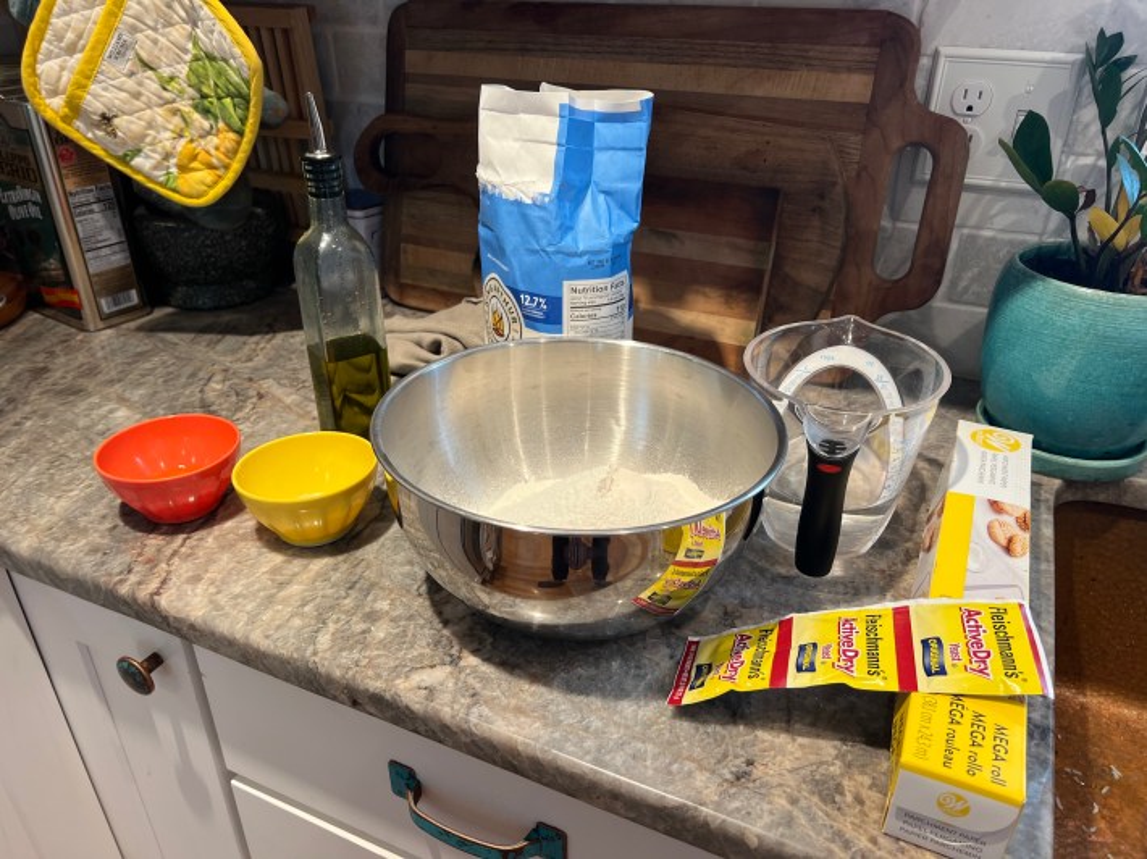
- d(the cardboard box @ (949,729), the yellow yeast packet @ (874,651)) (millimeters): 62
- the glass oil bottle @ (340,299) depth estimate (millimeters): 888
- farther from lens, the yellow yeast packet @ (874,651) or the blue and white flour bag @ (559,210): blue and white flour bag
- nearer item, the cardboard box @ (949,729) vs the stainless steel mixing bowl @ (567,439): cardboard box
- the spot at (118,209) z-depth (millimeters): 1123
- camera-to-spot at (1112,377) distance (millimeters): 843
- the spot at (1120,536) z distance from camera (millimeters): 931
